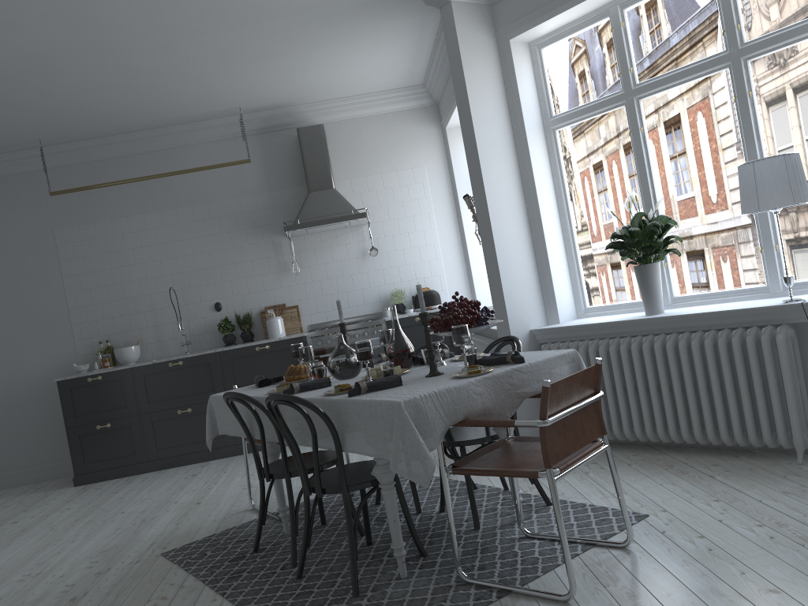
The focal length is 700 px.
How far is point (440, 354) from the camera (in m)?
3.869
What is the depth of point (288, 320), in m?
7.304
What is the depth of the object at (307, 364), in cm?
381.6
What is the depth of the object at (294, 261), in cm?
722.6
